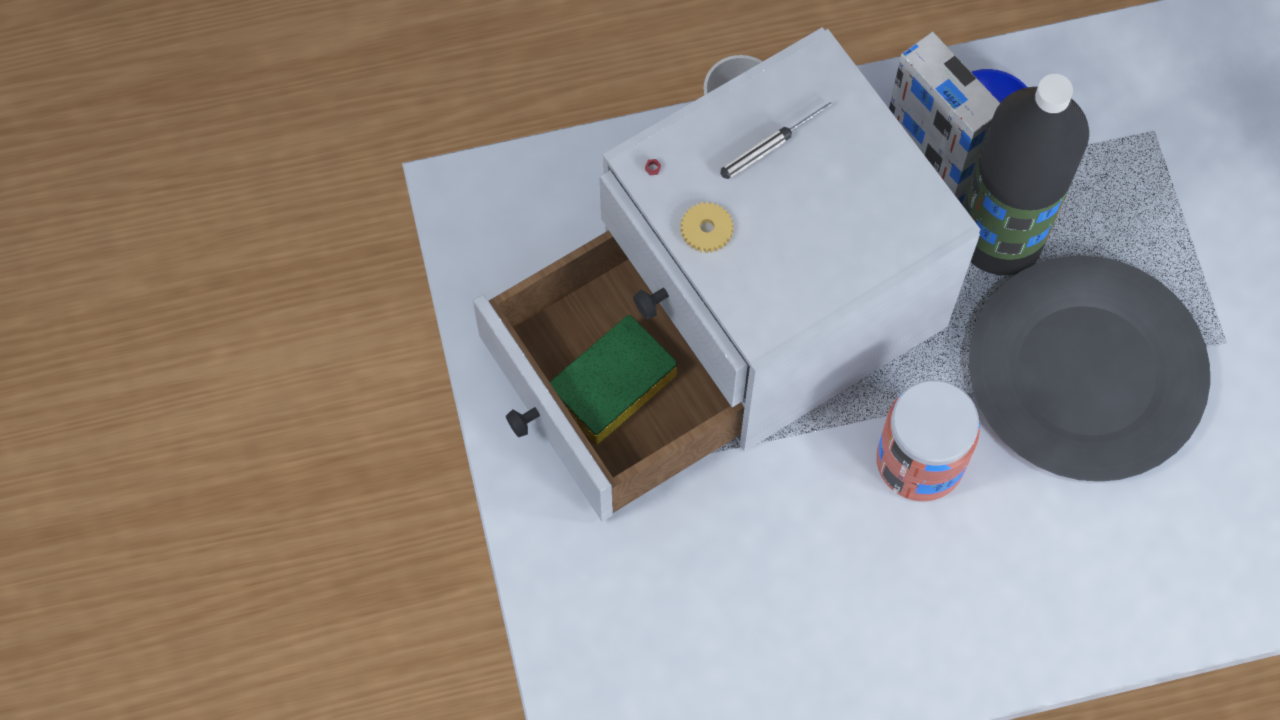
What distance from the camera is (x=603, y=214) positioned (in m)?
2.066

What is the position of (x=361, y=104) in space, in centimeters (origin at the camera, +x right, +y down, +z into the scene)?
(-39.3, -36.0, 312.1)

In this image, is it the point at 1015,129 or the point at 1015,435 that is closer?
the point at 1015,129

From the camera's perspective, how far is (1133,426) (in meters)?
2.131

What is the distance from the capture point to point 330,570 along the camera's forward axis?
2882 millimetres

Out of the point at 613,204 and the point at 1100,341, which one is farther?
the point at 1100,341

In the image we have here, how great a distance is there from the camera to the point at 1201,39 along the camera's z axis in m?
2.285

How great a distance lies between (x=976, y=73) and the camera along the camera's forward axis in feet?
7.354

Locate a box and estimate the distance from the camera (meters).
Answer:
(943,110), 2.076 meters

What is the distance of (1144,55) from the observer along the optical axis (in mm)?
2279

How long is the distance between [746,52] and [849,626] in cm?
128.2

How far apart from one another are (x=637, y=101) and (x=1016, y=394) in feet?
3.677

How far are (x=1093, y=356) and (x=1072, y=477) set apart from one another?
131 millimetres

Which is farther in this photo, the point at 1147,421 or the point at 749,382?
the point at 1147,421

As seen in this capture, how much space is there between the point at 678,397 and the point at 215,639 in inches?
38.49

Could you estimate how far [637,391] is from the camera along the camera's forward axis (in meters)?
2.101

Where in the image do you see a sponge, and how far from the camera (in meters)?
(614,378), 2.106 meters

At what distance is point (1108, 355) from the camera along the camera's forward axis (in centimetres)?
215.8

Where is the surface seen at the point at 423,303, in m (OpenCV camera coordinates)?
(-0.295, -0.077, 3.014)
